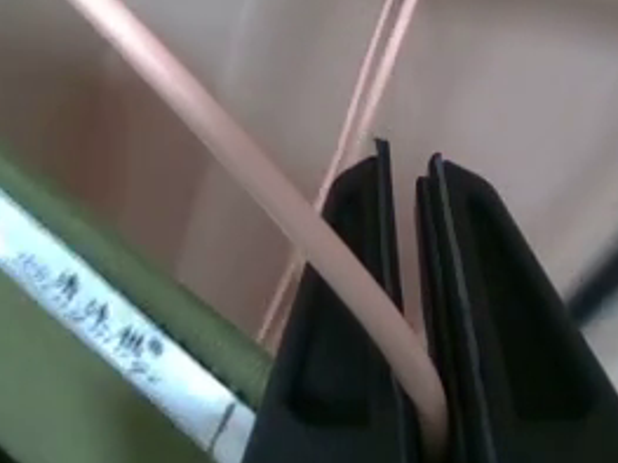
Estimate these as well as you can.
The photo places point (x=511, y=62) at a depth of 52.1 cm.
Looking through the camera, point (x=301, y=116) is about 58.5 cm away.
Comparing how far point (x=532, y=186) and point (x=473, y=62) are from the camera, the farther is point (x=532, y=186).
From the lens, point (x=593, y=50) is about 50.7 cm away.
